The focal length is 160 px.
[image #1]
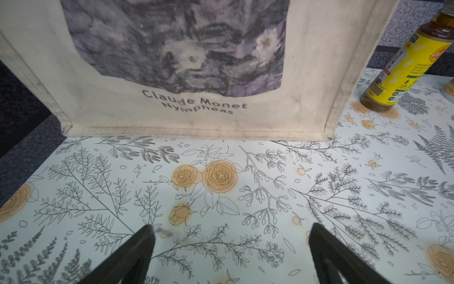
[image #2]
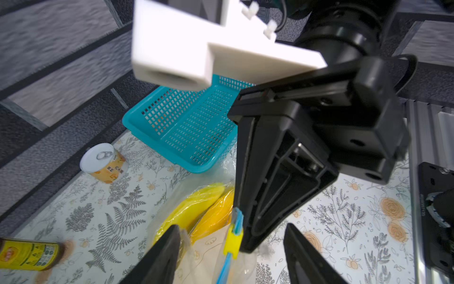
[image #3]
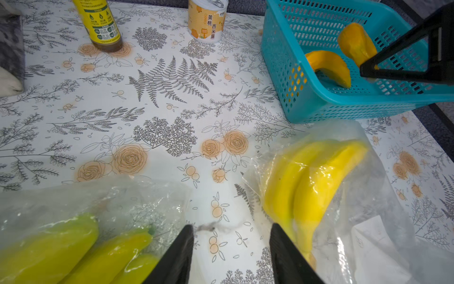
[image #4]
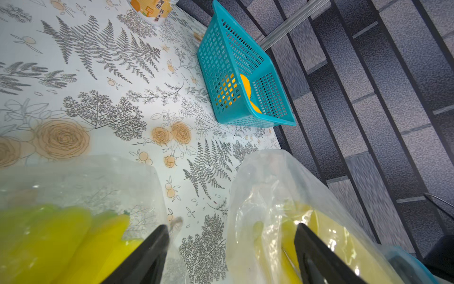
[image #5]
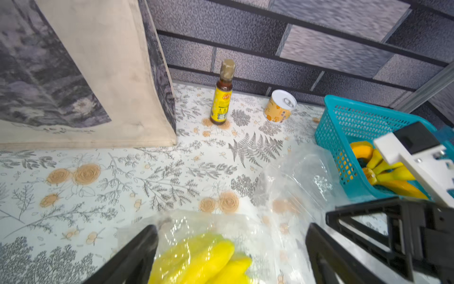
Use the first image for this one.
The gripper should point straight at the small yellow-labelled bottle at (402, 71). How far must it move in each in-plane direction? 23.2 centimetres to the right and 6.9 centimetres up
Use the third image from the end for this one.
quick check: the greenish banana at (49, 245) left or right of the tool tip left
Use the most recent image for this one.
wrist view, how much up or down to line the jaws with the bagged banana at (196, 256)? 12.7 centimetres down
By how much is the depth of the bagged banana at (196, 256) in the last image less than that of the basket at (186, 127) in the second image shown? 26.9 centimetres
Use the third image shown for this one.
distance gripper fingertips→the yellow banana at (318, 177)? 11.0 centimetres
